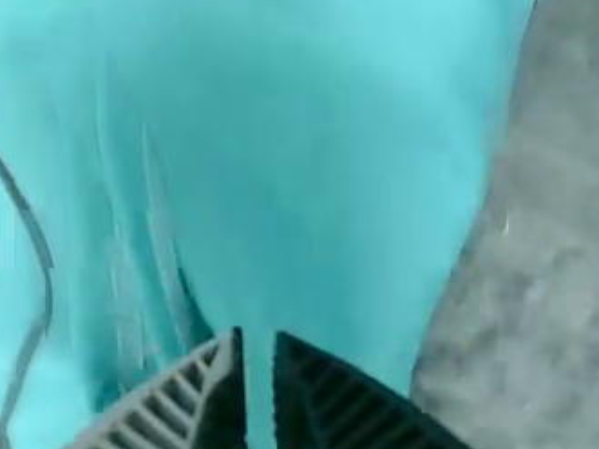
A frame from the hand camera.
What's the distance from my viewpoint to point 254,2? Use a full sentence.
Point 254,2 appears at a camera distance of 185 millimetres.
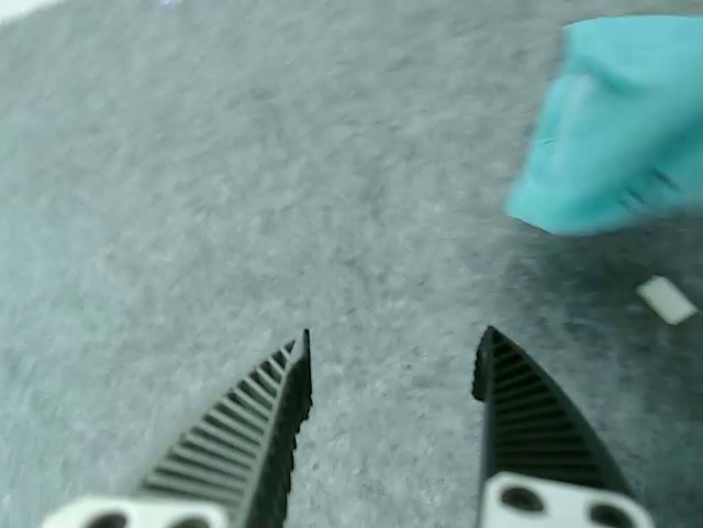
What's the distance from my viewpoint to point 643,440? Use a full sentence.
Point 643,440 appears at a camera distance of 211 millimetres.
